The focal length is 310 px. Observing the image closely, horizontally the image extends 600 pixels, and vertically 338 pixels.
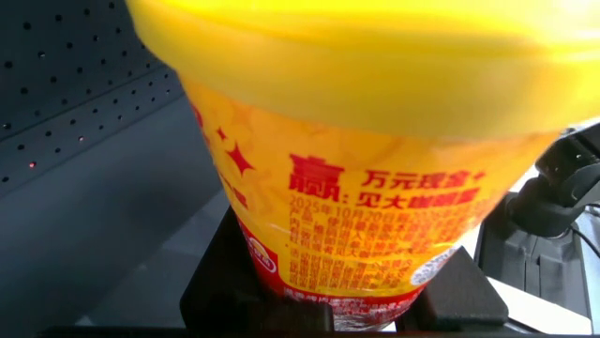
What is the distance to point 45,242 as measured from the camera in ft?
0.911

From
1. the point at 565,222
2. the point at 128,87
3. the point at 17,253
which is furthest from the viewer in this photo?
the point at 565,222

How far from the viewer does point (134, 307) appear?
0.860 ft

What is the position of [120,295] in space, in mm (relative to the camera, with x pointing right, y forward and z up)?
(-156, 266, -106)

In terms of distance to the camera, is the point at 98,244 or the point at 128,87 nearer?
the point at 98,244

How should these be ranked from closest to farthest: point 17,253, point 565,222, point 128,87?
point 17,253
point 128,87
point 565,222

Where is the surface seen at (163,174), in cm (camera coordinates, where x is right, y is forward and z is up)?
(-15.9, 35.7, -0.1)

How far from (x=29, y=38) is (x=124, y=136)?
14.1 centimetres

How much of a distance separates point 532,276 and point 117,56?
59.4 cm

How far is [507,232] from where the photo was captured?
48.0 cm

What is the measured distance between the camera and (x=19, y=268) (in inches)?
10.25

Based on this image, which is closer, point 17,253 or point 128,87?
point 17,253

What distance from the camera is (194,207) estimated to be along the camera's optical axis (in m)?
0.341

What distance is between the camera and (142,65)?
0.354 m

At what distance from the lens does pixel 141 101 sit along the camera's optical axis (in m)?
0.382

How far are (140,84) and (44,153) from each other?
0.123 m

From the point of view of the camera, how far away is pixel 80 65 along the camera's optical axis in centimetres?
29.3

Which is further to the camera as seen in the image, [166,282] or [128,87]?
[128,87]

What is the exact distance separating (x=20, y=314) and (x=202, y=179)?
195 mm

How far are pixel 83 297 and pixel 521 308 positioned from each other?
0.489 metres

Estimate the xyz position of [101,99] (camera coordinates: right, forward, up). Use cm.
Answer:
(-21.5, 33.1, 7.9)

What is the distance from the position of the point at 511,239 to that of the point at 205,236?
1.478 ft

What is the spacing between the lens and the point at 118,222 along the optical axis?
1.006 feet
